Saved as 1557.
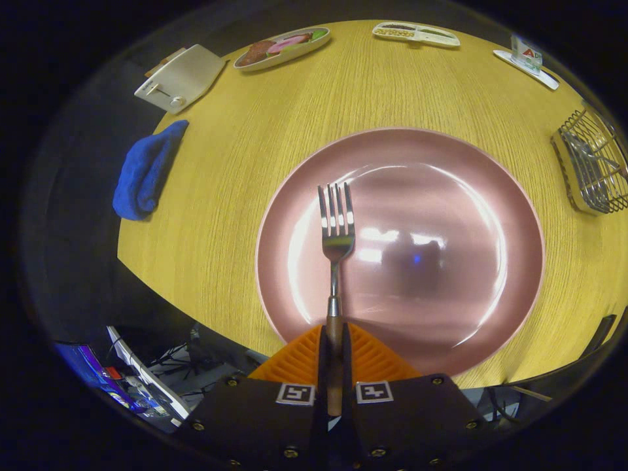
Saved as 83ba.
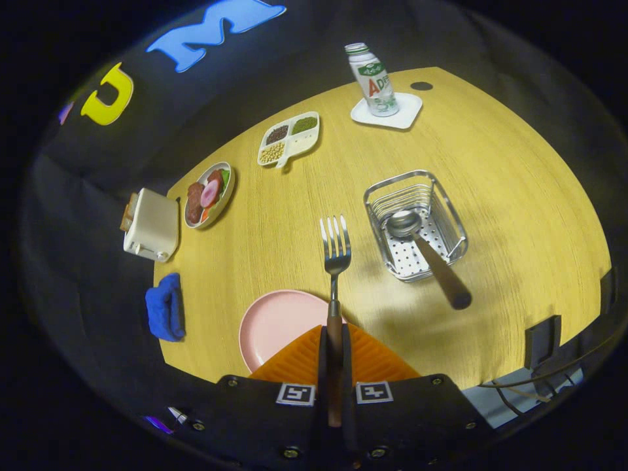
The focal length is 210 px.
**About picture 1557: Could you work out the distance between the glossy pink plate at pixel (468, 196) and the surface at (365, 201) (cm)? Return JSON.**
{"result_cm": 7.5}

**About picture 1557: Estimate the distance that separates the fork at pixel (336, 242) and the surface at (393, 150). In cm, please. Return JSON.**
{"result_cm": 8.6}

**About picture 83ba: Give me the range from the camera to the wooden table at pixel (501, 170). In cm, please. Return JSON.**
{"result_cm": 21.6}

